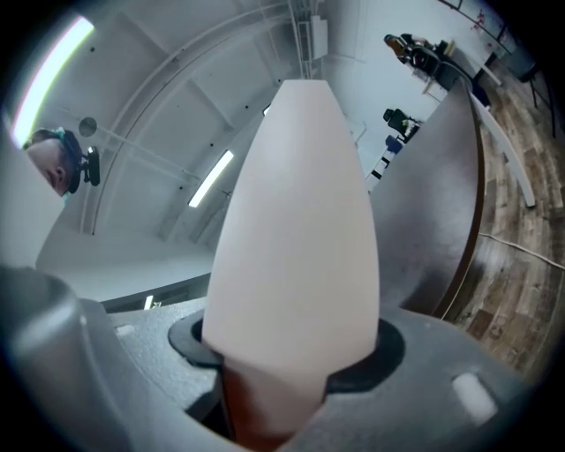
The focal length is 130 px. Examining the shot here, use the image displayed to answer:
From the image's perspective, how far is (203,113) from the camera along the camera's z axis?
1.740 m

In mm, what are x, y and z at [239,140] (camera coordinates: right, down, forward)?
(-892, -1795, 2462)

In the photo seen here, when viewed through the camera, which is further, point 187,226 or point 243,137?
point 187,226

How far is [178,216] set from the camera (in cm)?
248.6

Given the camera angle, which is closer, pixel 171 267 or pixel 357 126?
pixel 171 267

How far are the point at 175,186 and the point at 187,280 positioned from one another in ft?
6.356

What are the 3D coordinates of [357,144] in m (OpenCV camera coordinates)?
(2.168, -2.359, 3.201)

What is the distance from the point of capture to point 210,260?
10.856ft

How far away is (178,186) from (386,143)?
15.956ft

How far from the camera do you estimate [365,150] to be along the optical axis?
123.59 inches

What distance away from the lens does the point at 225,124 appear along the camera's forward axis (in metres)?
2.229

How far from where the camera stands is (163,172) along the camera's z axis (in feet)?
6.054

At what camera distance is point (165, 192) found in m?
2.141

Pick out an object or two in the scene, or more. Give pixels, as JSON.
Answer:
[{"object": "folder", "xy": [300, 229]}]

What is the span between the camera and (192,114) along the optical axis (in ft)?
5.293

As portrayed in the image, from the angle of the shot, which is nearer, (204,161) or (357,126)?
(204,161)

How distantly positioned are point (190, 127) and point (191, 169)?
830 millimetres

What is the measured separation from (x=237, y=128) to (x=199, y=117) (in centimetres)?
80.4
